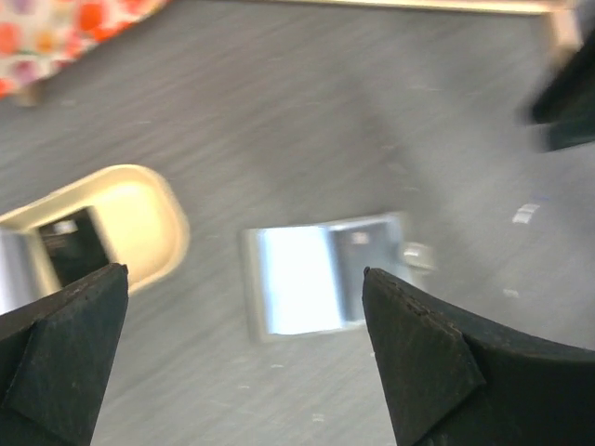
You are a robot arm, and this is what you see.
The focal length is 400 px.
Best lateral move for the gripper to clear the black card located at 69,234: right.
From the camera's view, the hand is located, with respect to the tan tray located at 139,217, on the right.
